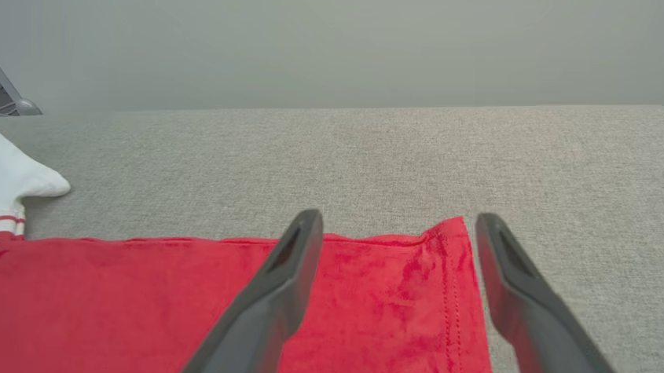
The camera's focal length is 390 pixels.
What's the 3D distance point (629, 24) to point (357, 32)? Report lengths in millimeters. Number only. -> 335
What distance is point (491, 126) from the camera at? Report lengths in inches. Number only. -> 12.4
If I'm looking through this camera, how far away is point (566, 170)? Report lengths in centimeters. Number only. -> 25.1
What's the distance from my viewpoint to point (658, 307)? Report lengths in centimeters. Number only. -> 16.7
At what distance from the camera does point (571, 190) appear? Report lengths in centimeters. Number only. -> 23.5
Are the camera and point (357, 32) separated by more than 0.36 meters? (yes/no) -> Yes
